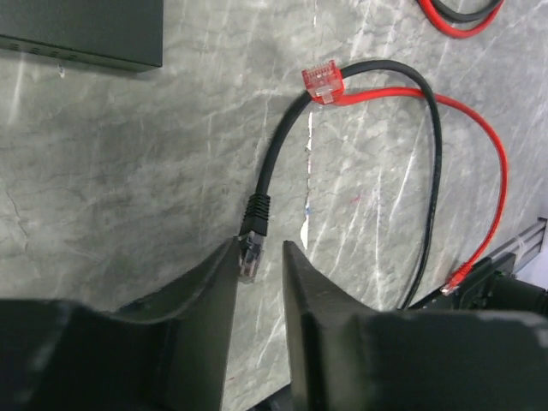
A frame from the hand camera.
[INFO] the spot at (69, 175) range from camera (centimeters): 12.6
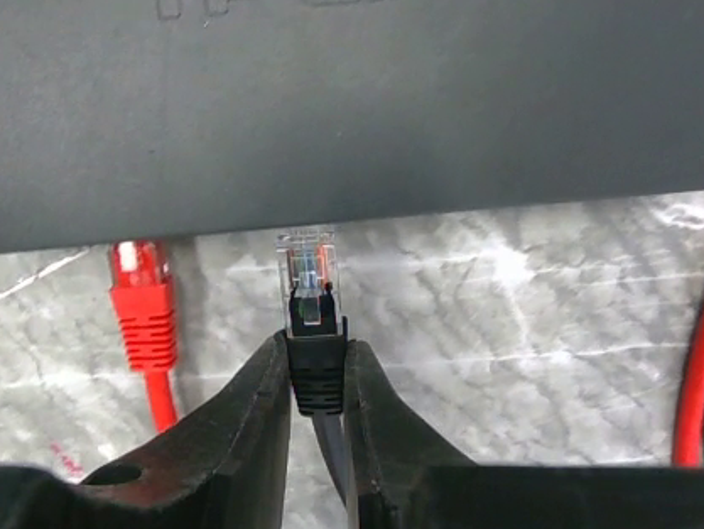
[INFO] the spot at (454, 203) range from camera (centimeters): 14.4
